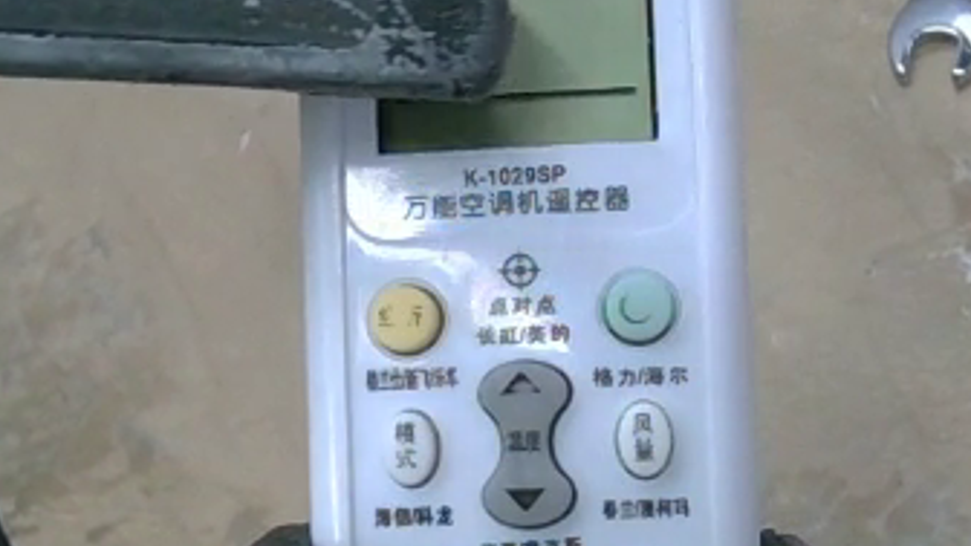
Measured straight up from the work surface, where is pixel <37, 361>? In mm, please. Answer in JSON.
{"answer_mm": 0}
